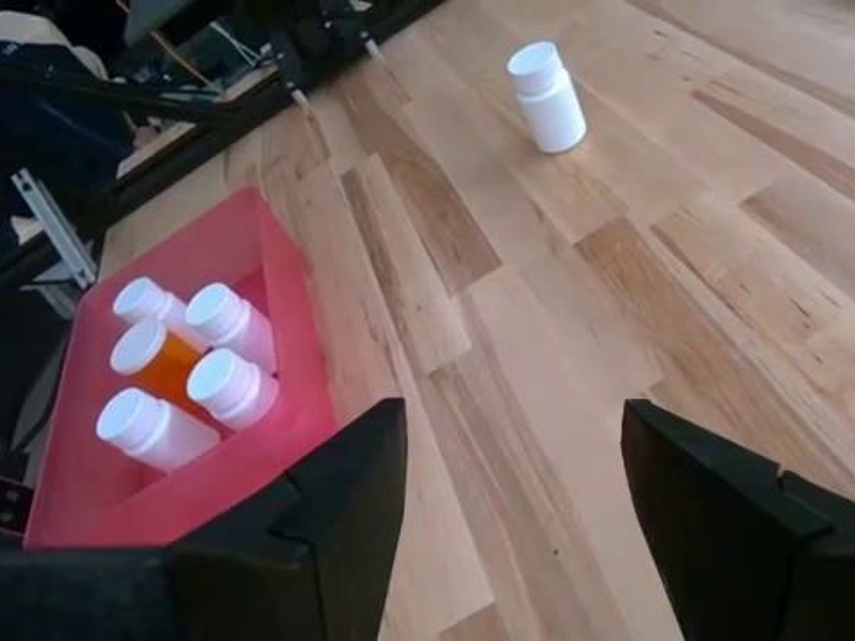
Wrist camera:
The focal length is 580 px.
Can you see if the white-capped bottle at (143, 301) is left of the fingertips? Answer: yes
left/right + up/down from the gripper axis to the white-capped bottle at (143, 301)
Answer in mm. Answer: 249 mm to the left, 81 mm down
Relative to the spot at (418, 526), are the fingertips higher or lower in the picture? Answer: higher
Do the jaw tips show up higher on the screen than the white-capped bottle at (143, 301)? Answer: no
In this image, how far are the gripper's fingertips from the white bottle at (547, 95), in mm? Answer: approx. 346 mm
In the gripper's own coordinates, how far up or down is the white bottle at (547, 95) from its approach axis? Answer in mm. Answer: 61 mm up
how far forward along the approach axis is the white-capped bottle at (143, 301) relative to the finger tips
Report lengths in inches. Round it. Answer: approx. 12 in
